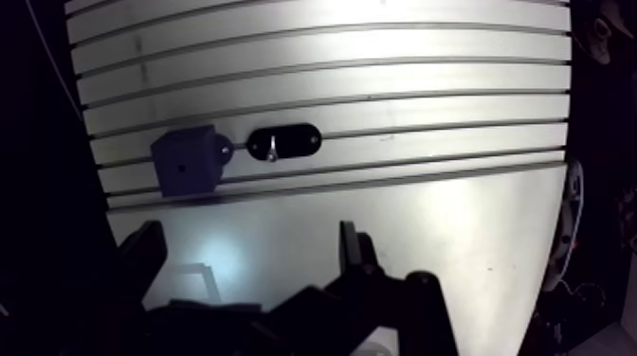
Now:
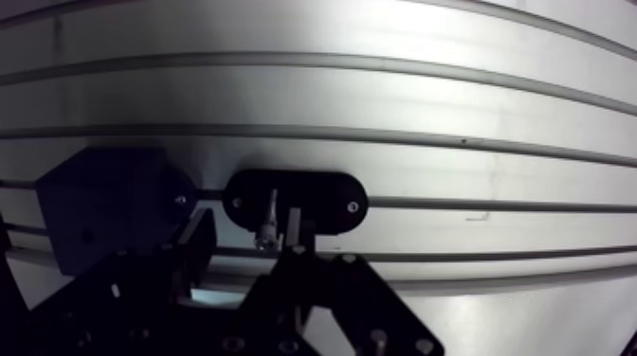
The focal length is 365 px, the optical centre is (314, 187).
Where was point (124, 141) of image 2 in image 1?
[190, 125]
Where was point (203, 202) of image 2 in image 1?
[237, 150]
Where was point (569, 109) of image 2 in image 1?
[430, 68]
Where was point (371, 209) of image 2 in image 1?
[324, 140]
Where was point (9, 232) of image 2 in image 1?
[107, 199]
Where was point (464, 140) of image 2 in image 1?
[369, 96]
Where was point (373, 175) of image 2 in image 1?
[323, 122]
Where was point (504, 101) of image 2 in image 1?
[386, 72]
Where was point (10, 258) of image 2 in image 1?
[109, 215]
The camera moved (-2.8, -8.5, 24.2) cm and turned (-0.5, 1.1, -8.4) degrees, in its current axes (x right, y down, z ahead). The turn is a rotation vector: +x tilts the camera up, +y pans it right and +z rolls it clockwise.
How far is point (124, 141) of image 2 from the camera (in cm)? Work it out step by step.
In image 1: (190, 125)
Lens distortion: too large to triangulate
Estimated depth ≈ 24.7 cm
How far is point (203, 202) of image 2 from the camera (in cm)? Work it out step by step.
In image 1: (237, 150)
Lens distortion: small
With the camera's turn undone = (237, 150) rotated by (0.5, -1.1, 8.4) degrees = (236, 135)
Disparity in y = 135 - 202 = -67 px
Pixels from centre = 135 - 187 = -52 px
Depth = (focal length × move down - pixels from centre × move ahead) / disparity = (365 × (-8.5) - (-52) × 24.2) / (-67) = (-3102.5 - (-1258.4)) / (-67) = -1844.1 / (-67) = 27.5 cm
